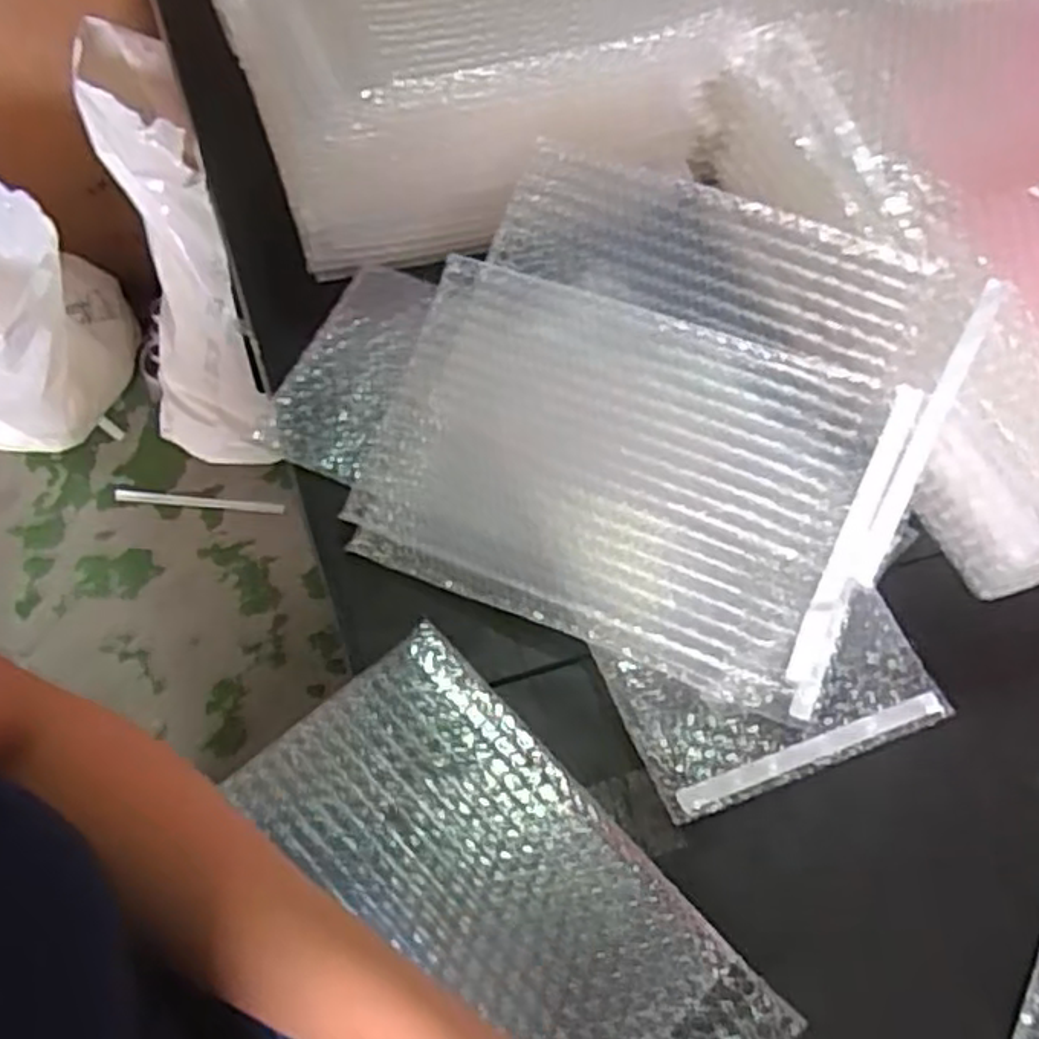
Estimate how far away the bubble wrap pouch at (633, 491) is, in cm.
57.7
